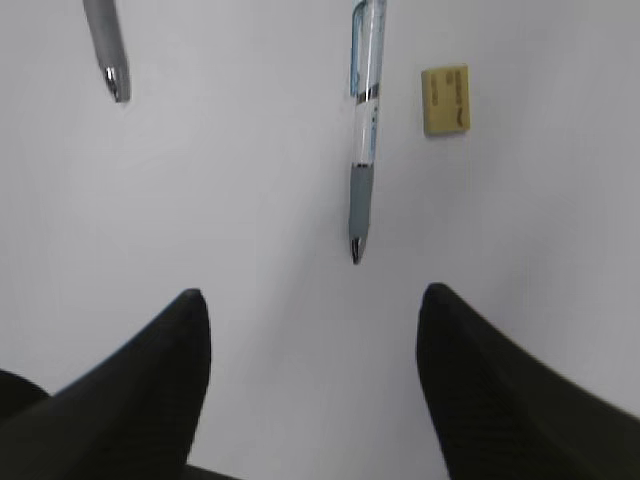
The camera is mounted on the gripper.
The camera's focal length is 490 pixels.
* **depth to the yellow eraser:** 9.6in.
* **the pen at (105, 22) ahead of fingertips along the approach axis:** 5.8in.
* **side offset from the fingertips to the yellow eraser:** Right: 2.6in.
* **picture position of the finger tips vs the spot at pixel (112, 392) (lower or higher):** Higher.
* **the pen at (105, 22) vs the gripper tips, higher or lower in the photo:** Higher.
